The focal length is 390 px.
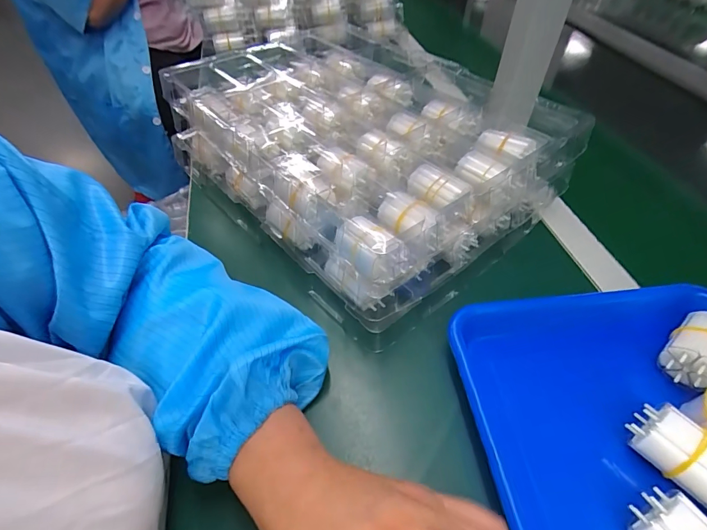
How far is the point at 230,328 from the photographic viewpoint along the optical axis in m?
0.265

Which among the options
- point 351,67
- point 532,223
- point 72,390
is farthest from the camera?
point 351,67

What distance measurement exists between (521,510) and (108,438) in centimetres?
27.9

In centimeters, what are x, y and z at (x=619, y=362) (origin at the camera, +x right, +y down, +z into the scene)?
(22.0, 8.0, 32.0)

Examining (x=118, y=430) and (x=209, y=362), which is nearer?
(x=118, y=430)

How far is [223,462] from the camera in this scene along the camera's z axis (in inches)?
9.13

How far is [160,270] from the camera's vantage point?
28.6 cm

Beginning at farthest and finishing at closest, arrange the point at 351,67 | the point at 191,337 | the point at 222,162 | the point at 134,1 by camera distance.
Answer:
the point at 134,1
the point at 351,67
the point at 222,162
the point at 191,337

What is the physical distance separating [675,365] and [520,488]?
0.507 feet

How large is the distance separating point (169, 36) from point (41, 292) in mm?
1142

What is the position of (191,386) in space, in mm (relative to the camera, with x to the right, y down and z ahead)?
(-101, 75, 241)

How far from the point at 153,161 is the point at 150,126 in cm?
14.8

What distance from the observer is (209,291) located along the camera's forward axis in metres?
0.274

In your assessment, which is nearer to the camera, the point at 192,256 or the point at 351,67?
the point at 192,256

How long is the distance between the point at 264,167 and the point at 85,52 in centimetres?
101.1

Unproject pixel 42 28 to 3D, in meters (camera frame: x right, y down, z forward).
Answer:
(-0.842, -0.642, 1.052)

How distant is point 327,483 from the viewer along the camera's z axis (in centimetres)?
21.5

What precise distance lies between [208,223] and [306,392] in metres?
0.307

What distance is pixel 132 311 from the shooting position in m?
0.270

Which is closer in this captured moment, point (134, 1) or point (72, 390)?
point (72, 390)

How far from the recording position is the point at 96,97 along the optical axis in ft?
3.736

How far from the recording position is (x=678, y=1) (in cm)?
107.1

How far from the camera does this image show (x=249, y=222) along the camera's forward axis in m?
0.433
